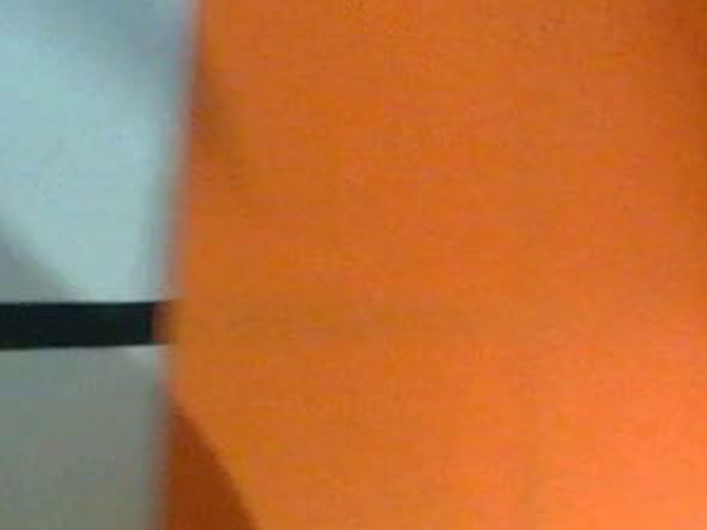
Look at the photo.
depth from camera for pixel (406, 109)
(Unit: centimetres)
10.2
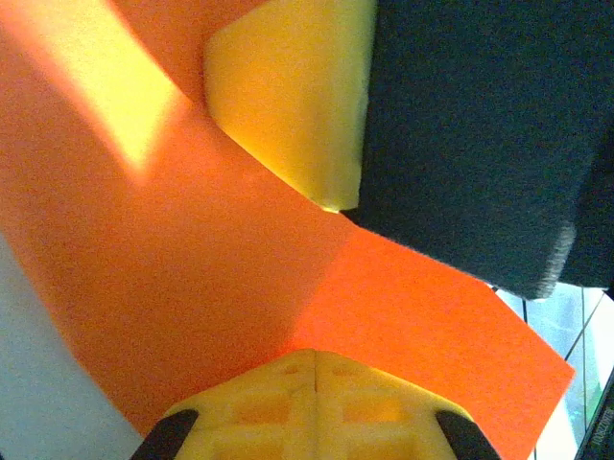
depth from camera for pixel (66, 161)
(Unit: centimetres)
6.2
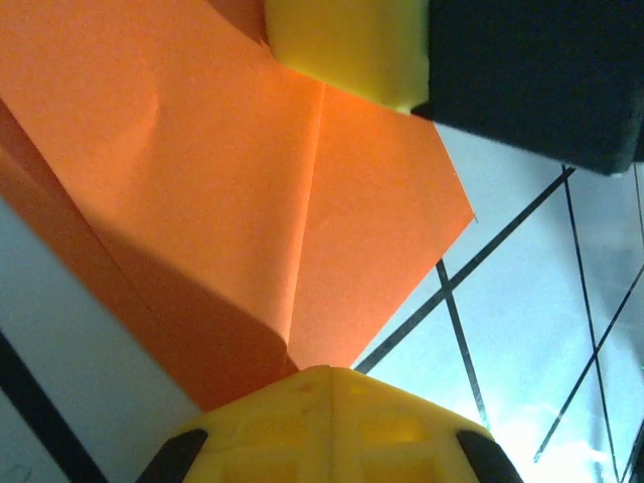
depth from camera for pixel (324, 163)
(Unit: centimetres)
9.5
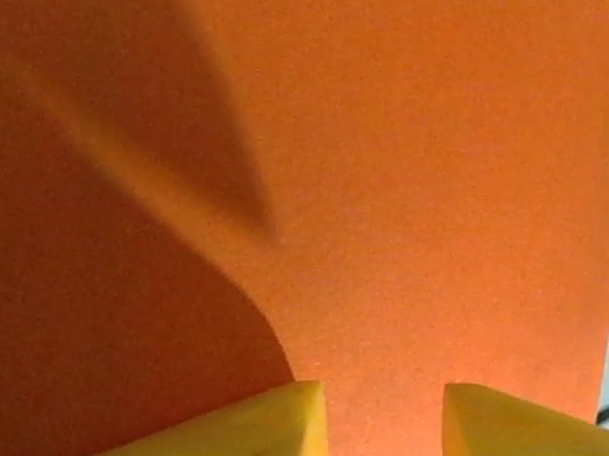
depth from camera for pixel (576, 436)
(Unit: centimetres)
7.3
